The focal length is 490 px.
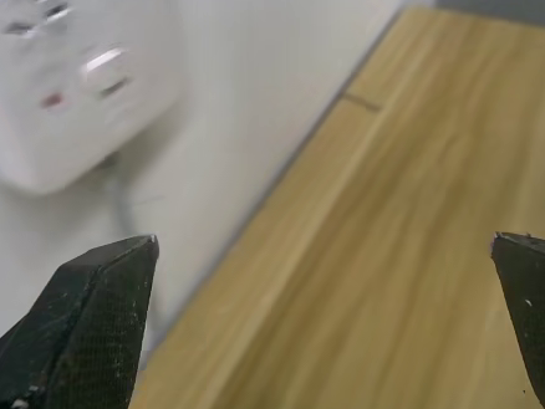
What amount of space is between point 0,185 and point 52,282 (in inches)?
5.01

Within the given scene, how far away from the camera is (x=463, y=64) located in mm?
531

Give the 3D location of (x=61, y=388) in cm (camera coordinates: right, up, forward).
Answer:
(-2.6, -2.3, 6.1)

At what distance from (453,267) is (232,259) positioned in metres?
0.166

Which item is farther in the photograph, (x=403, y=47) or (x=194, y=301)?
(x=403, y=47)

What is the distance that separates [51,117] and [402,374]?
252 mm

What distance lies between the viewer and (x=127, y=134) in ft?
0.690

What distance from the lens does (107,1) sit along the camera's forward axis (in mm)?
176

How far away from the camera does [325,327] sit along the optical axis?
0.337 meters

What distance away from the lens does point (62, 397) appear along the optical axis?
62 millimetres

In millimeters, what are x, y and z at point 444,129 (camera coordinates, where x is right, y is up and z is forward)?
(163, 71, 461)

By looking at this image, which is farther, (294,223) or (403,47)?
(403,47)

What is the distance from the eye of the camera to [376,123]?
1.558ft

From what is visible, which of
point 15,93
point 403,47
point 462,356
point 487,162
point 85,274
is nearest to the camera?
point 85,274

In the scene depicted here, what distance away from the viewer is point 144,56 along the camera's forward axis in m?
0.203

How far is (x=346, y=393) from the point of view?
0.305 m

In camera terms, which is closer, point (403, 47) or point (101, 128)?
point (101, 128)

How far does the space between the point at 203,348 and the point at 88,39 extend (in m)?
0.223

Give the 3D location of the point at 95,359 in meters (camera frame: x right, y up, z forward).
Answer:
(-0.025, -0.022, 0.070)

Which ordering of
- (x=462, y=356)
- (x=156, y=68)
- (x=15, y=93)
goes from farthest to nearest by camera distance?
(x=462, y=356) > (x=156, y=68) > (x=15, y=93)

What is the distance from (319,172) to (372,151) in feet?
0.183

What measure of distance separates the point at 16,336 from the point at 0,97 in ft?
0.368

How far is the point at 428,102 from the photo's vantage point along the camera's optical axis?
1.611 feet
